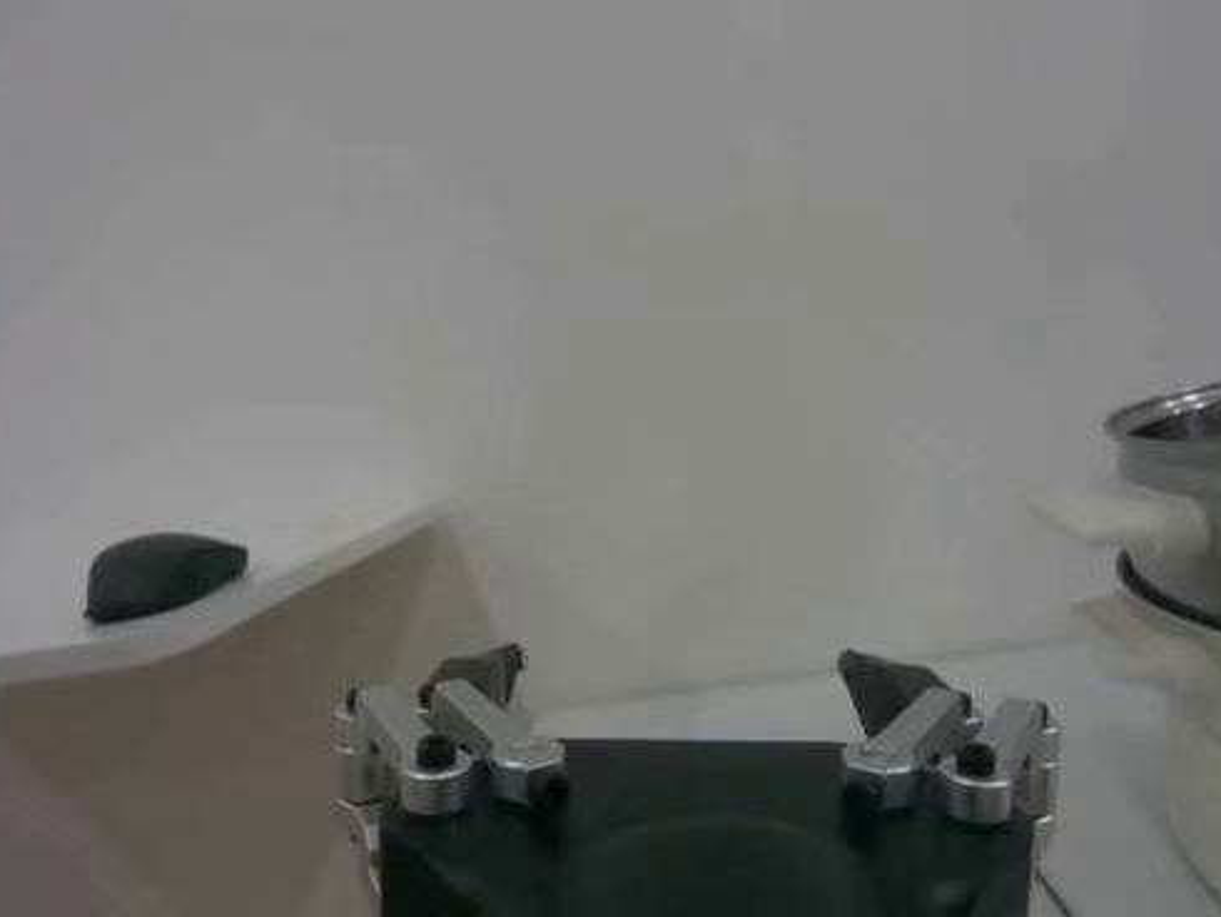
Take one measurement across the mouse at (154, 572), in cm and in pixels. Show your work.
Physical size ≈ 9.6 cm
Edge pixels: (89, 589), (246, 550)
Size in pixels = √((246 - 89)² + (589 - 550)²) = 162 px
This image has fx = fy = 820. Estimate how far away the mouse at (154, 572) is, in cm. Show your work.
Distance = focal length × physical size / size in pixels = 820 × 9.6 / 162 = 48.6 cm
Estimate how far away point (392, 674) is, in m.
0.787
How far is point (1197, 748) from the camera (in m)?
0.365
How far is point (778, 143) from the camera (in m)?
0.646
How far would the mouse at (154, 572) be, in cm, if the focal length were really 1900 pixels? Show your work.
Distance = focal length × physical size / size in pixels = 1900 × 9.6 / 162 = 112.6 cm
